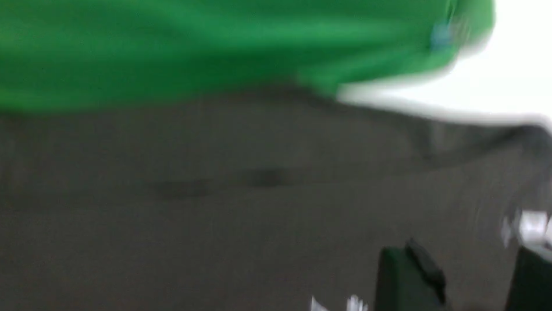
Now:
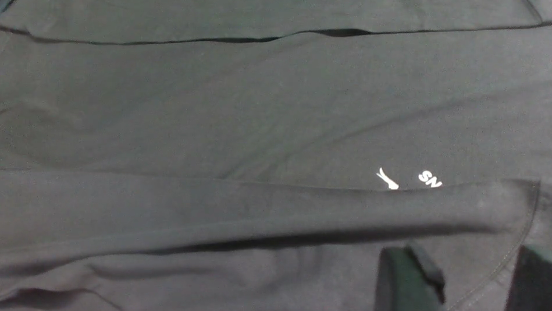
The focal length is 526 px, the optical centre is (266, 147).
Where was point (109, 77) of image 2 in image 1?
[49, 242]
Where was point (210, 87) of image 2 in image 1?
[147, 245]
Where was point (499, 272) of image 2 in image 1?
out of view
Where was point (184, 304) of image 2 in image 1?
out of view
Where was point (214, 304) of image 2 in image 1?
out of view
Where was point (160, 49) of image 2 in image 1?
[99, 210]
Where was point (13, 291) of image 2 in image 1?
out of view
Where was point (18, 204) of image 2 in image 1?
out of view
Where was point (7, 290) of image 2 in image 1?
out of view
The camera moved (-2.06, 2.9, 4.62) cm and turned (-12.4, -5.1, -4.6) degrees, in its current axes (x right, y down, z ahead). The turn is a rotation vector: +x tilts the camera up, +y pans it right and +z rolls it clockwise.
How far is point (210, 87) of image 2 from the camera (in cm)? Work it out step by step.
Match in image 1: (147, 245)
Lens distortion: small
Corrected for the turn = (147, 245) rotated by (12.4, 5.1, 4.6) degrees = (194, 122)
Shift in y = 122 − 87 = 35 px
Pixels from centre = 122 − 147 = -25 px
Depth = (focal length × move down − pixels from centre × move ahead) / shift = (526 × 2.9 − (-25) × 4.62) / 35 = (1525.4 − (-115.5)) / 35 = 1640.9 / 35 = 46.9 cm
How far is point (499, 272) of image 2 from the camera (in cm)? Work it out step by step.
Match in image 1: out of view, so can't triangulate
Depth ≈ 32.7 cm
